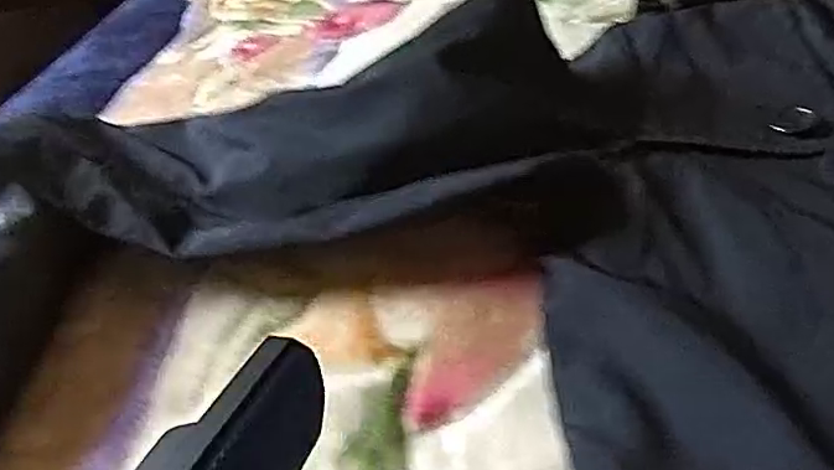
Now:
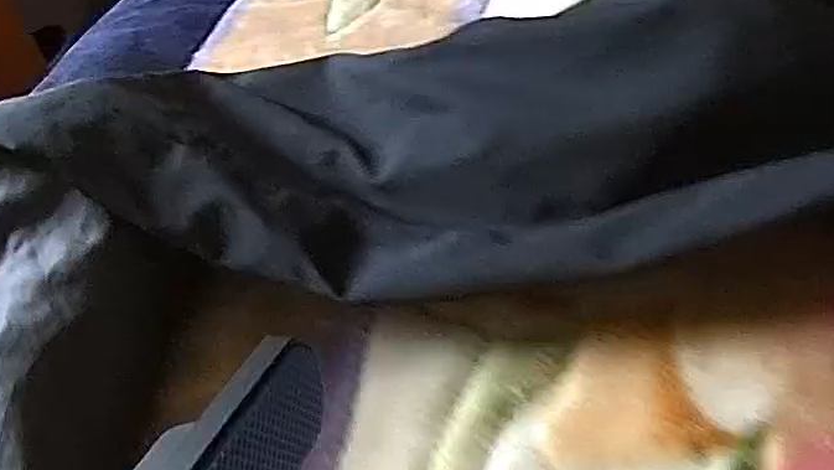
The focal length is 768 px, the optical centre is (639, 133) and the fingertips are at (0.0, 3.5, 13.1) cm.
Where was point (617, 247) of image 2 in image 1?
[332, 226]
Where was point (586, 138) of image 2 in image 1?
[326, 163]
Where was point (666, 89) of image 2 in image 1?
[374, 133]
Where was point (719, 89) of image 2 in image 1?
[406, 134]
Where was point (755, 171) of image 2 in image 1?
[420, 183]
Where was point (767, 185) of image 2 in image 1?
[423, 190]
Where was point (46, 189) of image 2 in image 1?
out of view
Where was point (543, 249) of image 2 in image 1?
[291, 228]
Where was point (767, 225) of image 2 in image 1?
[419, 211]
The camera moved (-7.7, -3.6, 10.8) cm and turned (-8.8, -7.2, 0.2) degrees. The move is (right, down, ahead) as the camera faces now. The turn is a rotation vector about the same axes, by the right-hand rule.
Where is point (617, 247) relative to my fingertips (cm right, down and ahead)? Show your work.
Match in image 1: (332, 226)
Lens distortion: too large to triangulate
Estimated depth ≈ 18.9 cm
Right of the camera = (x - centre x) * depth / focal length = (617 - 639) * 18.9 / 768 = -0.5 cm
Down from the camera = (y - centre y) * depth / focal length = (247 - 133) * 18.9 / 768 = 2.8 cm
From the fingertips = (right, down, depth) - fingertips = (-0.5, 2.8, 18.9) - (0.0, 3.5, 13.1) = (-0.5, -0.7, 5.8) cm
Would the fingertips close on that exact spot? no
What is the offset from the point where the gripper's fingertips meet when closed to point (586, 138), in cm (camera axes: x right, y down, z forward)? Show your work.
Match in image 1: (326, 163)
Lens distortion: too large to triangulate
Estimated depth ≈ 20.9 cm
Right of the camera = (x - centre x) * depth / focal length = (586 - 639) * 20.9 / 768 = -1.4 cm
Down from the camera = (y - centre y) * depth / focal length = (138 - 133) * 20.9 / 768 = 0.1 cm
From the fingertips = (right, down, depth) - fingertips = (-1.4, 0.1, 20.9) - (0.0, 3.5, 13.1) = (-1.4, -3.4, 7.8) cm
Would the fingertips close on that exact spot? no
